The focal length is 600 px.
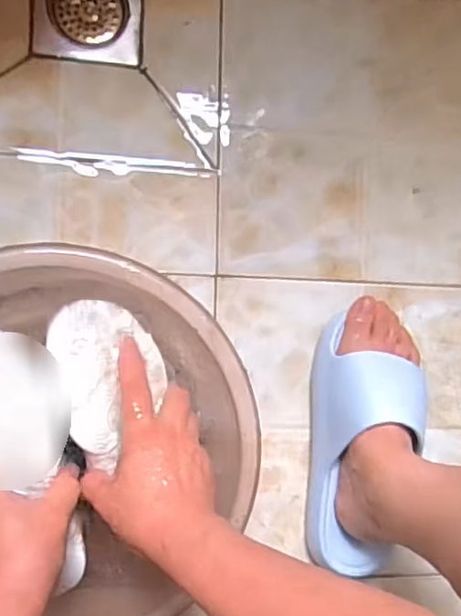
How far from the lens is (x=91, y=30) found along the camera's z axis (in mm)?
614

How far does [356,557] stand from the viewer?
555 millimetres

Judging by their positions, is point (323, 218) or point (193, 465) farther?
point (323, 218)

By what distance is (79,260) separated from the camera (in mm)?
453

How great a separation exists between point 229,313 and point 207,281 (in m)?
0.037

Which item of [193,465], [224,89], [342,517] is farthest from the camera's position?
[224,89]

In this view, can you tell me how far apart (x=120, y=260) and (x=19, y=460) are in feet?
0.550

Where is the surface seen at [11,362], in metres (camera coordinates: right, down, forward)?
(-0.166, 0.041, 0.453)

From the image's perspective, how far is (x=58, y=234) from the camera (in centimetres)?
57.1

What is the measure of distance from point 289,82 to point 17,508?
0.460 meters

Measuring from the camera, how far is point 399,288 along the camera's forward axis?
2.053ft

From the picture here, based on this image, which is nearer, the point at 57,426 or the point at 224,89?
the point at 57,426

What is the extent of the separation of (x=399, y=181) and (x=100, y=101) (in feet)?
1.007

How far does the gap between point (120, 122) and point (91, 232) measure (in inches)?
4.34

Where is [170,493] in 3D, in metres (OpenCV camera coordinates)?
(-0.040, 0.124, 0.394)

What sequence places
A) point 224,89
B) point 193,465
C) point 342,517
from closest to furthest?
point 193,465
point 342,517
point 224,89

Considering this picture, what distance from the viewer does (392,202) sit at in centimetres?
63.4

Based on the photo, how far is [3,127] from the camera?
57.8 centimetres

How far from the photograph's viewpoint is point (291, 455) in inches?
23.14

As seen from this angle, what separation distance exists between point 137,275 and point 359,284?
252 millimetres

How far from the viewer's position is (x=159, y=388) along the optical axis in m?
0.469

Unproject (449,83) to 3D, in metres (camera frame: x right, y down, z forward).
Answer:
(0.228, -0.231, 0.656)
